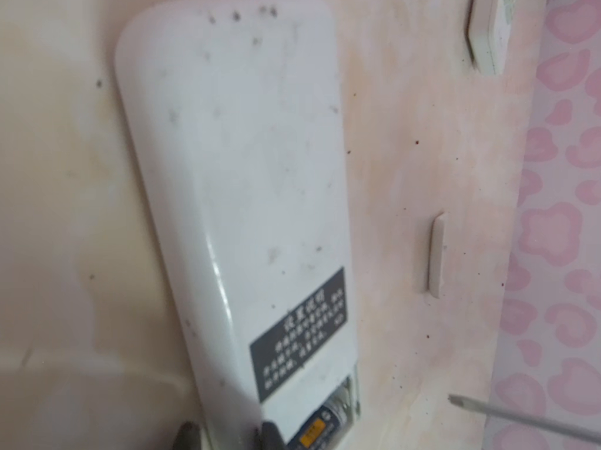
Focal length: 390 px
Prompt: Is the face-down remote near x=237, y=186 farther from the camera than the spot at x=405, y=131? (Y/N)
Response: N

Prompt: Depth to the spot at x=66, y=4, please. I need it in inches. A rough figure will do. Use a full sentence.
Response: The z-distance from the camera to the spot at x=66, y=4 is 2 inches.

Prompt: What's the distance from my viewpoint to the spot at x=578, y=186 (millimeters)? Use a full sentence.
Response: The spot at x=578, y=186 is at a depth of 682 millimeters.

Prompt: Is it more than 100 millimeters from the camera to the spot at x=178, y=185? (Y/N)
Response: N

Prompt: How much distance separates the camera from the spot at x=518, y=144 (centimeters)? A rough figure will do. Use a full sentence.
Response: Measured from the camera, the spot at x=518, y=144 is 58 centimeters away.

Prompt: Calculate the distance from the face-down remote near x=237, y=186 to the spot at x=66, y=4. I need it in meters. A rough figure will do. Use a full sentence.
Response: The distance separating the face-down remote near x=237, y=186 and the spot at x=66, y=4 is roughly 0.04 meters.

